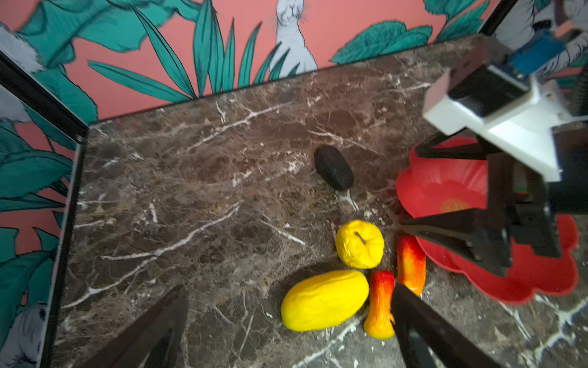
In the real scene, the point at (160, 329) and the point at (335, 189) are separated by 34.7 cm, point to point.
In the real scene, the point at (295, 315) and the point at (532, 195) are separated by 25.5 cm, point to point.
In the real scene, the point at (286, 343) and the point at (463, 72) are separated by 33.5 cm, point to point.
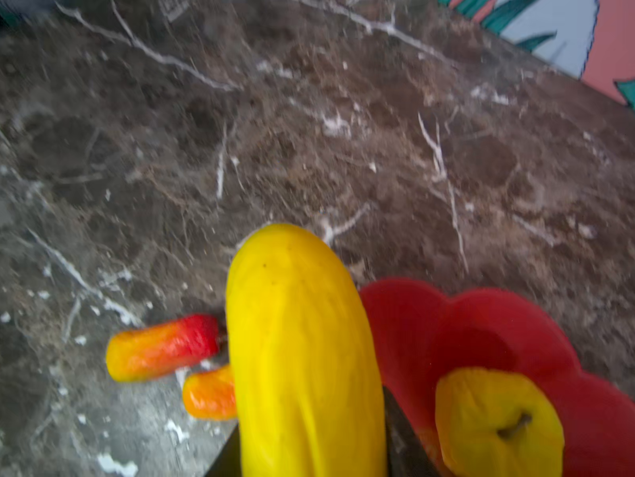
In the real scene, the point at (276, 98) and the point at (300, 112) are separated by 3.4 cm, point to point.
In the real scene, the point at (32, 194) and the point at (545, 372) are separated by 45.6 cm, point to point.
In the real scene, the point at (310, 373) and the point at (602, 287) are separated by 30.5 cm, point to point.
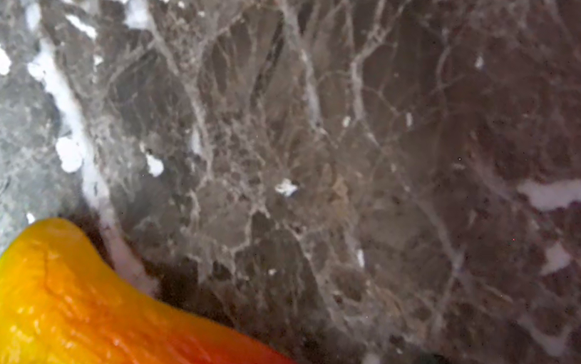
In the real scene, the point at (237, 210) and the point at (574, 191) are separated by 7.6 cm, point to point.
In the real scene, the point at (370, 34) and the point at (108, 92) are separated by 6.2 cm, point to point.
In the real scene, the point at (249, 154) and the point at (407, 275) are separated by 4.4 cm, point to point.
